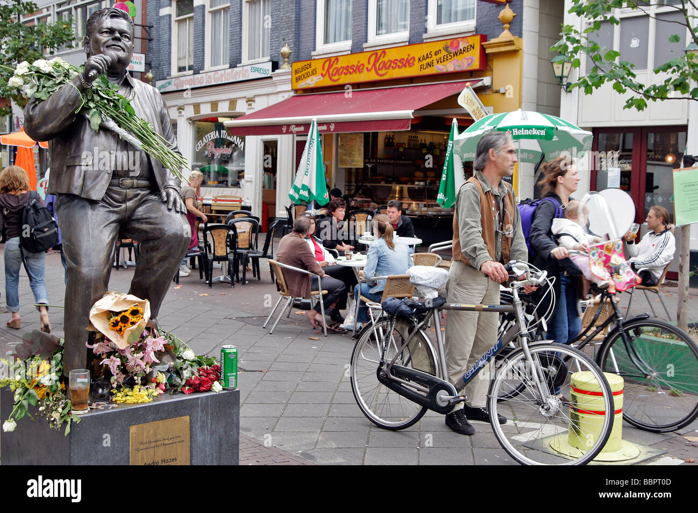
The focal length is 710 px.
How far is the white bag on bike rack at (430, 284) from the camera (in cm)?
457.8
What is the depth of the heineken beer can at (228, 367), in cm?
361.9
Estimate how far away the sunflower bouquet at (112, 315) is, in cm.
339.1
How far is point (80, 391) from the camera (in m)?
3.223
